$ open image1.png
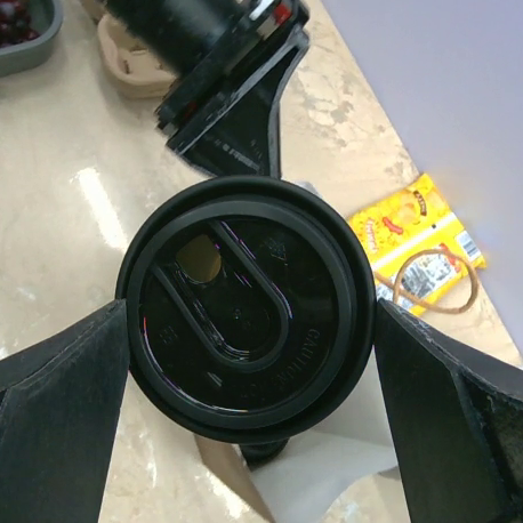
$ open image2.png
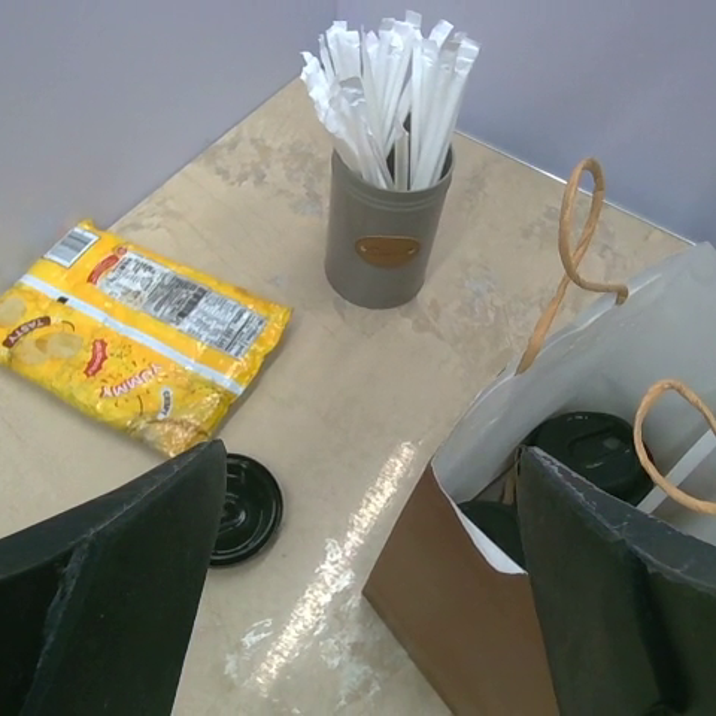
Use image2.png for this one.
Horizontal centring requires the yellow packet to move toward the right.
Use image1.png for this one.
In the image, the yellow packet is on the right.
